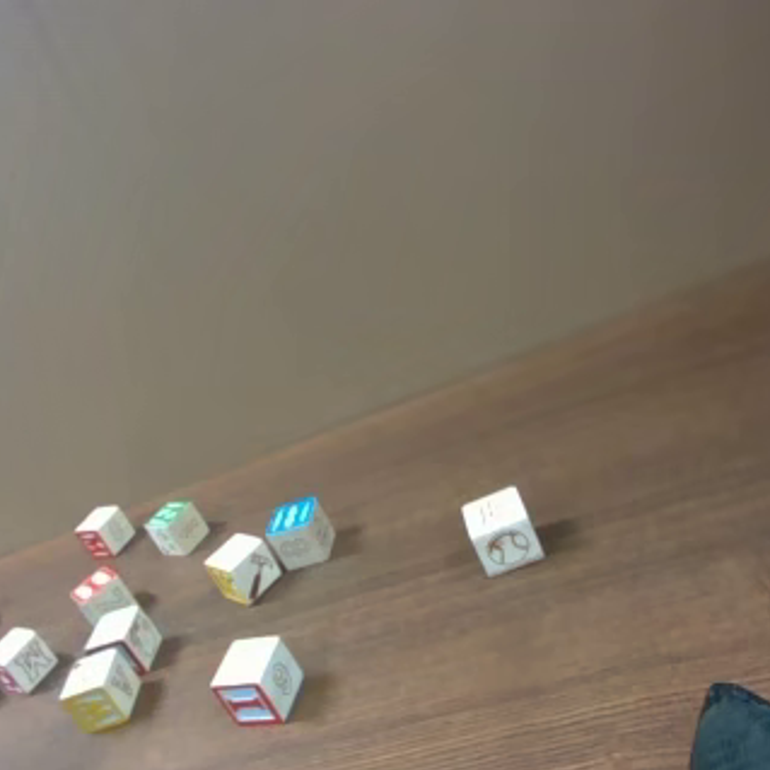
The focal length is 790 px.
the cream cube located at (257, 684) distance to camera: 36.5 cm
depth reading for the shell-and-W cube located at (245, 570): 47.3 cm
the blue-faced cube located at (300, 532) depth value: 47.4 cm
distance from the shell-and-W cube located at (245, 570) to the cream cube located at (257, 684): 11.5 cm
required jaw opening for the shell-and-W cube located at (245, 570): 4.0 cm
the cream cube located at (257, 684) width across: 4.2 cm
